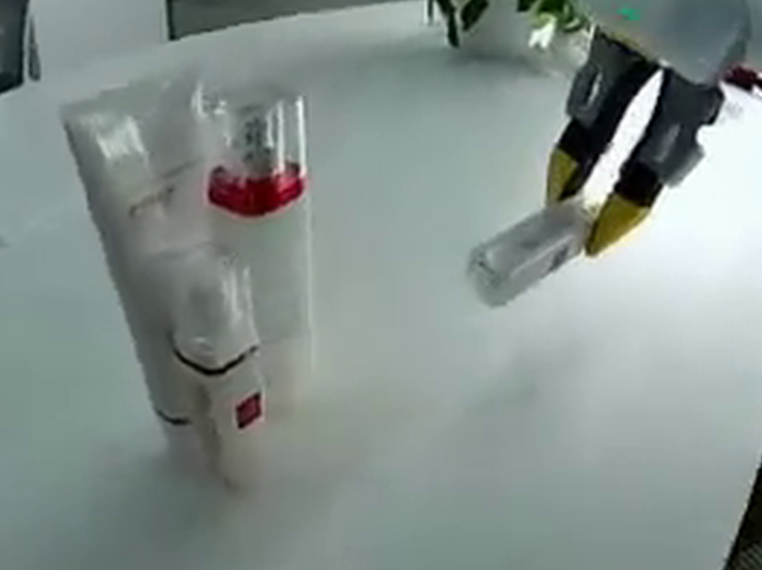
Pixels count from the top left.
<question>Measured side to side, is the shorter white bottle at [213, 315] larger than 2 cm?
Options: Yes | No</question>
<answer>Yes</answer>
